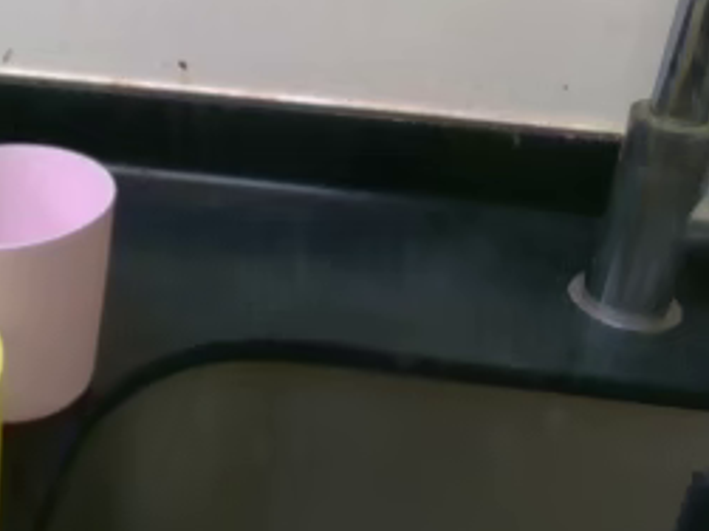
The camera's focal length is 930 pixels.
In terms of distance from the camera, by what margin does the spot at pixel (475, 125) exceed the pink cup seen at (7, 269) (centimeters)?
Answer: approx. 20.4 cm
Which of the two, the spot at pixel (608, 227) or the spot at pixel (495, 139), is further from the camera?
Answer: the spot at pixel (495, 139)
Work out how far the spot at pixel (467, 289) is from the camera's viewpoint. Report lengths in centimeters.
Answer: approx. 43.1 cm
